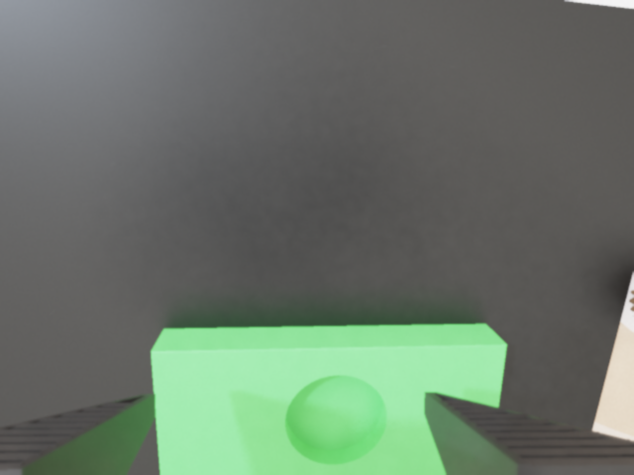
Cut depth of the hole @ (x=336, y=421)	0.7 cm
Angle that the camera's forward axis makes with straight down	15 deg
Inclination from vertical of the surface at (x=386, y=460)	90 deg
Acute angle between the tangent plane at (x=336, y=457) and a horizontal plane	90 deg
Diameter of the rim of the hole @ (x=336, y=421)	3.6 cm
